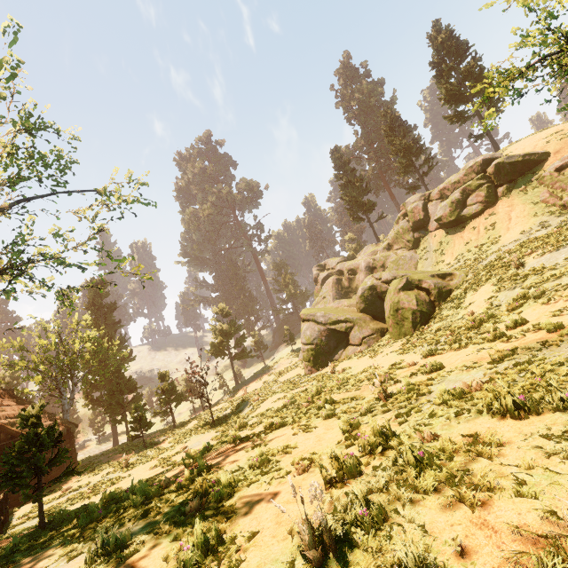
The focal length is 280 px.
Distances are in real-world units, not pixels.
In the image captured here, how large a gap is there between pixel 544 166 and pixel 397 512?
2613 centimetres

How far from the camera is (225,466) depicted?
7539 millimetres

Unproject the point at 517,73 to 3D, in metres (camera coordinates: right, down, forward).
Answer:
(6.31, -5.69, 7.66)

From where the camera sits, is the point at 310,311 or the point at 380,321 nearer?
the point at 380,321

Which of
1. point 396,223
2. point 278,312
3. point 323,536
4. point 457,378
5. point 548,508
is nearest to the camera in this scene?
point 548,508

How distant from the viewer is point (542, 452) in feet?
11.1

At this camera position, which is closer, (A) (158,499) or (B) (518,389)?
(B) (518,389)

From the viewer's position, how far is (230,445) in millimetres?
10305

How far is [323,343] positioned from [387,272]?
7401 millimetres

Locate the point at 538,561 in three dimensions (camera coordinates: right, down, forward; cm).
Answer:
(199, 217, 222)

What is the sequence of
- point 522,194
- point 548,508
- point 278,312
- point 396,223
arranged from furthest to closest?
point 278,312 > point 396,223 > point 522,194 > point 548,508

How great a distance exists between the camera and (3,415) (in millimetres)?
18562

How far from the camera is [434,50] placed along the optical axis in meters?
30.1

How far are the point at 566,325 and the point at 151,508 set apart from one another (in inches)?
429

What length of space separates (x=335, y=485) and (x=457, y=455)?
1.84m

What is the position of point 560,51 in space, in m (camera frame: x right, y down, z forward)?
(7.52, -6.33, 7.72)

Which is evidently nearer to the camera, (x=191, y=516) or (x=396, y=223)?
(x=191, y=516)

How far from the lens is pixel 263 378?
108 feet

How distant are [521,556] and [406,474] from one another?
1909mm

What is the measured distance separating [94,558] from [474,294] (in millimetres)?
17550

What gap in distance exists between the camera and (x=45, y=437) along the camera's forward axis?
8.59 m

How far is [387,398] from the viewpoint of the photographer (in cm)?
808

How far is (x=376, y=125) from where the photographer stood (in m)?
53.8
